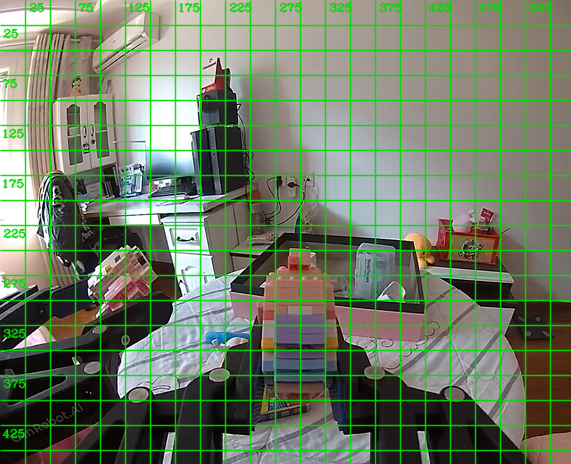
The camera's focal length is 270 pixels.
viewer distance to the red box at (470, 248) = 1.12 m
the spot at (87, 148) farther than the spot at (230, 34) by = 0.38 m
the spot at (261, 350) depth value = 0.09 m
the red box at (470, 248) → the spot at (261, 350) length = 1.40 m
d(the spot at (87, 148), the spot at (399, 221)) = 2.51 m
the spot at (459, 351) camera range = 0.27 m
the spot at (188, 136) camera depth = 1.58 m
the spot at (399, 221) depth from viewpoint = 1.44 m
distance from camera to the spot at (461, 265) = 1.12 m
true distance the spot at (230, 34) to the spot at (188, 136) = 0.78 m
